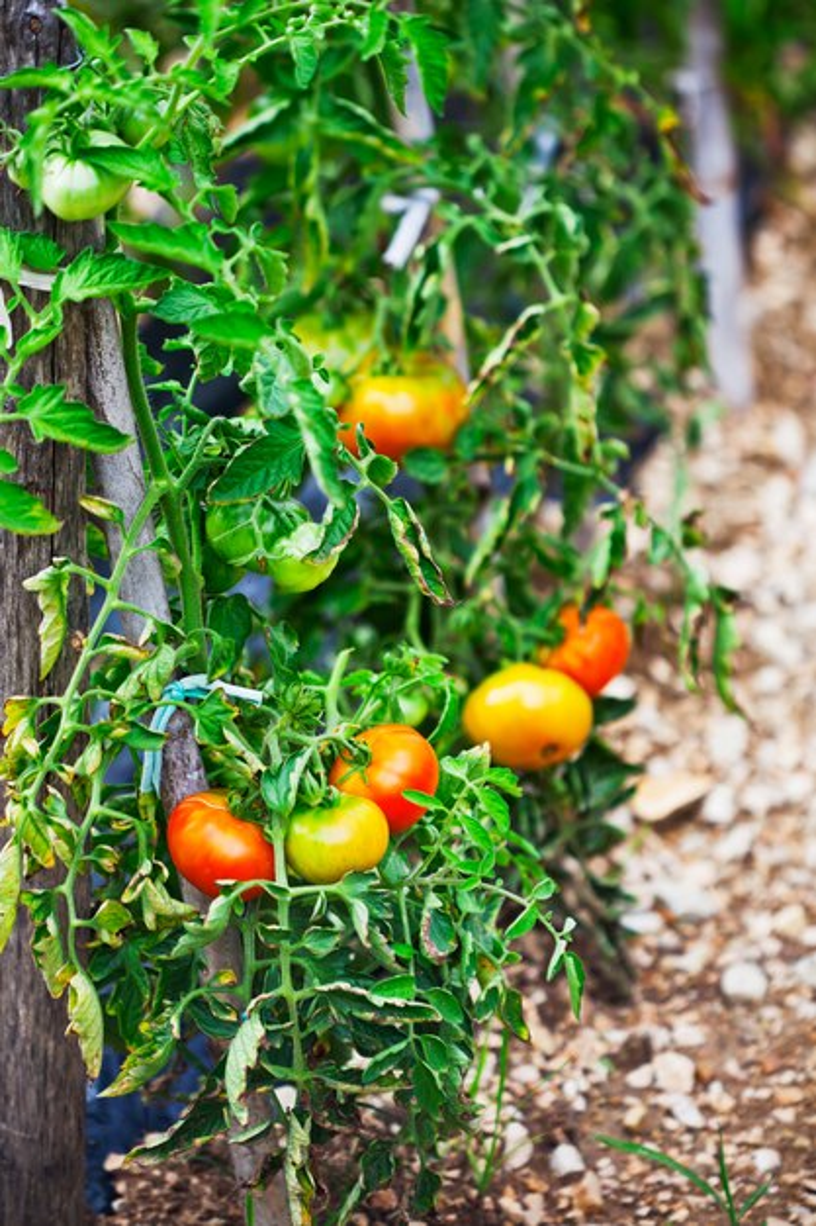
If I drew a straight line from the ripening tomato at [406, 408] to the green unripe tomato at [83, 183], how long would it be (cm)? 46.2
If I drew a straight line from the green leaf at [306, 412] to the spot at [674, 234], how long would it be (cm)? 102.4
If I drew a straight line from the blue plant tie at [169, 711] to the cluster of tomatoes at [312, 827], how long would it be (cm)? 10.4
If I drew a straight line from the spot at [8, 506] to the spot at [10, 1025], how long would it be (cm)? 33.9
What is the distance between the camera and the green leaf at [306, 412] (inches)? 47.1
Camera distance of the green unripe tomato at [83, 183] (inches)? 47.7
